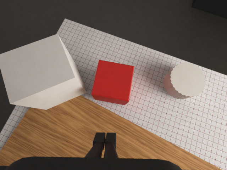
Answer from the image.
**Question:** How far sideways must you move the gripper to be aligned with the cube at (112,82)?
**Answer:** right: 0.5 cm

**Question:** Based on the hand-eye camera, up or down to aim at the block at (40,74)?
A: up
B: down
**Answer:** A

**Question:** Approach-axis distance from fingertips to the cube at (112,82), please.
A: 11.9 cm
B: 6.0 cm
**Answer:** B

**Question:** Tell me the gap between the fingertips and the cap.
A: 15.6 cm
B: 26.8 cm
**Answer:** A

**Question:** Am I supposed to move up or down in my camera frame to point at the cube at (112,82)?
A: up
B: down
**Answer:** A

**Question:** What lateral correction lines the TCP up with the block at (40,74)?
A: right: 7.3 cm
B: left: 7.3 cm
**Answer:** B

